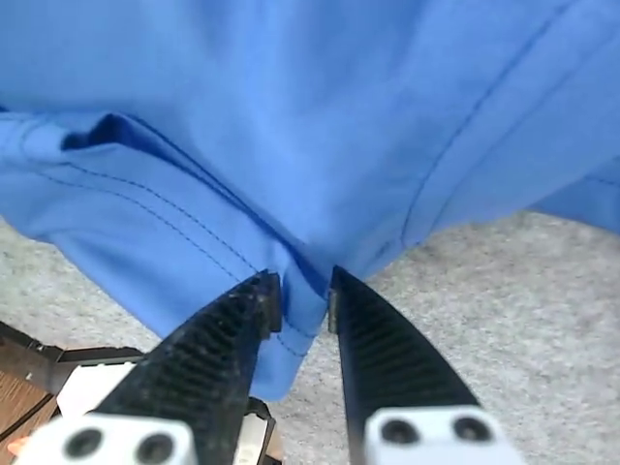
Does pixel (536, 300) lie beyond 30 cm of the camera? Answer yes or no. no
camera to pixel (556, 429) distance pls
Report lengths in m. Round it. 0.18 m from the camera.
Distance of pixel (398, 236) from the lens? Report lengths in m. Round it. Pixel (398, 236) sits about 0.12 m away.
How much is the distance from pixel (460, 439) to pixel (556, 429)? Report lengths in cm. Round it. Approximately 14 cm.
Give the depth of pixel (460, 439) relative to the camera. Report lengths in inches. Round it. Roughly 3 in from the viewpoint.
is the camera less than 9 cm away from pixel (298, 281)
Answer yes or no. no
